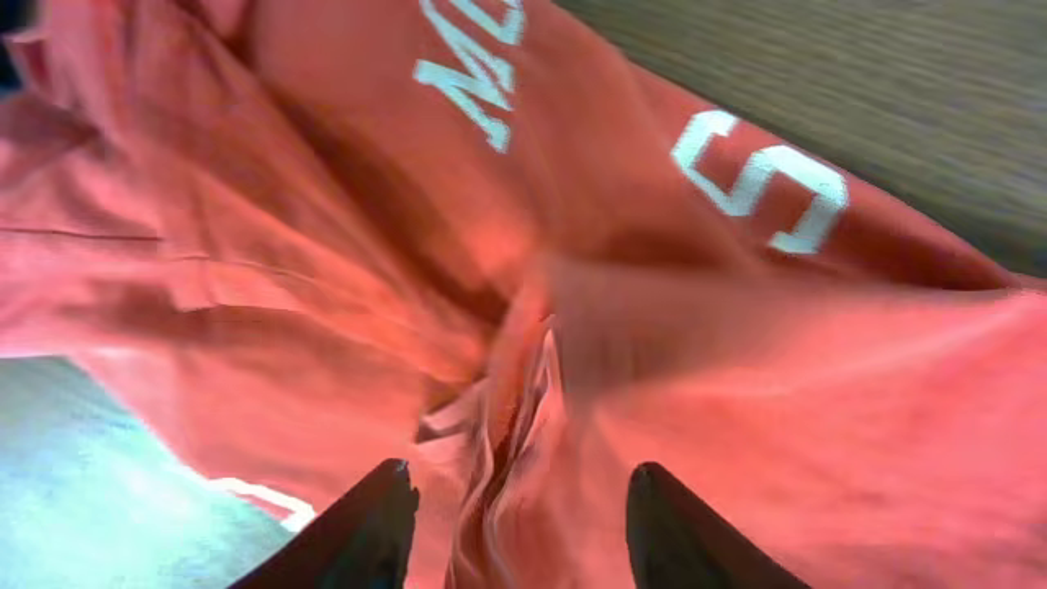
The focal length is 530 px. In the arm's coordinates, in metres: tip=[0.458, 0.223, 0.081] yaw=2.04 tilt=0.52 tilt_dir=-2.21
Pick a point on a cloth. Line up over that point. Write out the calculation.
Cloth: pixel (395, 236)
Spot straight below the gripper: (573, 416)
Offset right in the image: about -0.063 m
Offset up in the image: about 0.057 m
Image right, in the arm's axes = (cos(yaw), sin(yaw)) = (cos(2.04), sin(2.04)) = (-0.452, 0.892)
Image up, in the arm's axes = (-sin(yaw), cos(yaw)) = (-0.892, -0.452)
Move = offset right * image right + offset up * image up = -0.063 * (-0.452, 0.892) + 0.057 * (-0.892, -0.452) = (-0.022, -0.082) m
Target = tip + move = (0.458, 0.223) + (-0.022, -0.082) = (0.436, 0.141) m
Distance to move = sqrt((-0.022)^2 + (-0.082)^2) = 0.085 m
Lined up before the move (within 0.02 m)? 0.085 >= 0.02, so no
